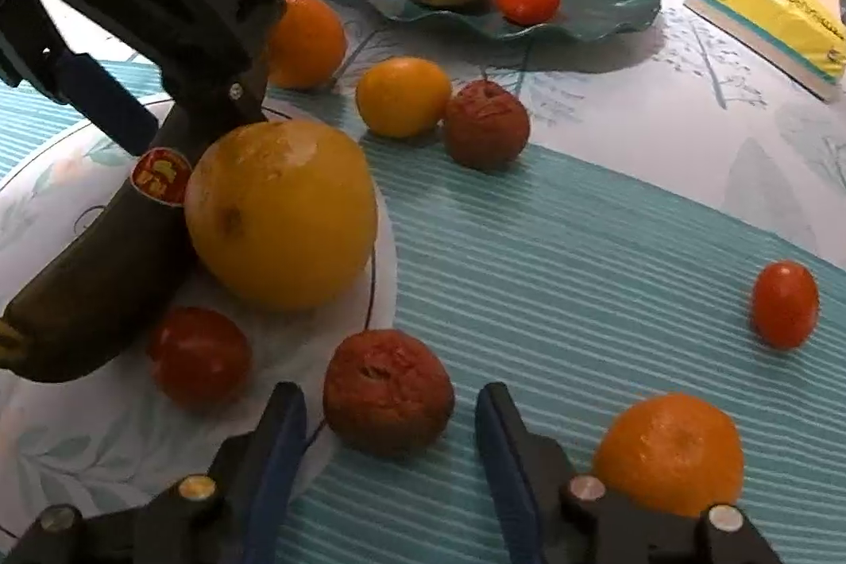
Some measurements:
Q1. If you rotated the image a half turn, which side of the red tomato at (198, 357) would the wrinkled dark red fruit at (388, 393) be on, right or left?
A1. left

Q2. To widen the gap between the red tomato at (198, 357) and the mandarin at (670, 453) by nudging only the mandarin at (670, 453), which side of the mandarin at (670, 453) do you touch, right or left, in the camera's view?
A2. left

Q3. Suppose the picture is mirrored top-to-bottom. Is the mandarin at (670, 453) then to the right or left of the wrinkled dark red fruit at (388, 393)?
A3. right

